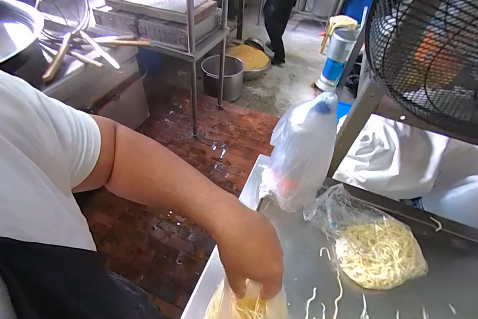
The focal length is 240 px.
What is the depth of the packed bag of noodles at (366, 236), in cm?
54.4
